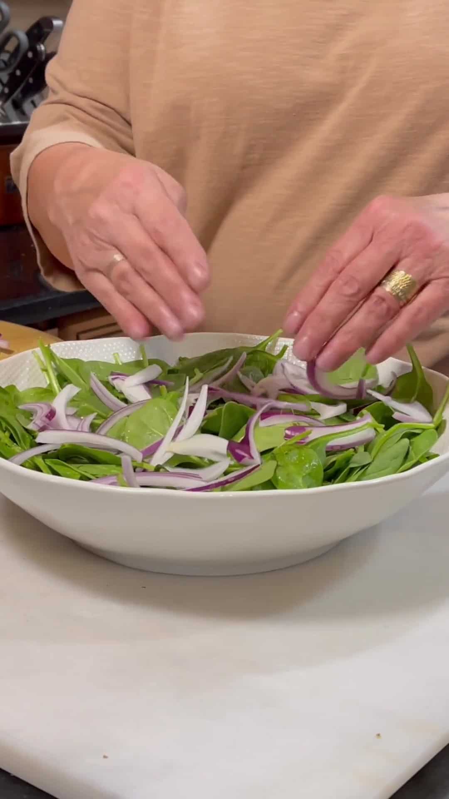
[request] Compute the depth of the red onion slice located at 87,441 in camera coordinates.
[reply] Estimated at 69.0 centimetres.
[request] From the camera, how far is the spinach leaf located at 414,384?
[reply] Around 78.2 centimetres.
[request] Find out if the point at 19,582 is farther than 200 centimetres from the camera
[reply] no
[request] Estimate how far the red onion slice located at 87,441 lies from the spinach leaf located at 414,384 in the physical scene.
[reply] Straight line: 21.6 centimetres.
